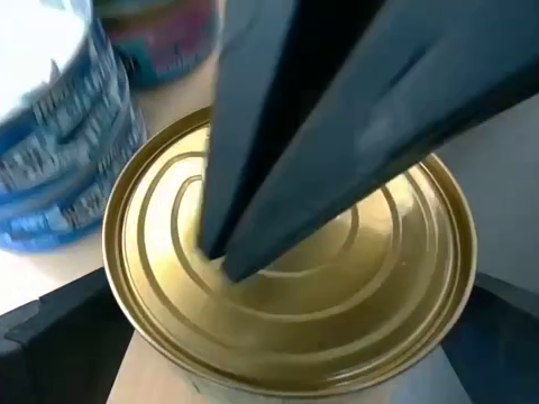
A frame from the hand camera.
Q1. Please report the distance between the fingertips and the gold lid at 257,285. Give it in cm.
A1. 3.3

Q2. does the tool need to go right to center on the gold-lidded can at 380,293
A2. Yes.

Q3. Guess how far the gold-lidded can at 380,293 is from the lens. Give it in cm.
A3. 7.6

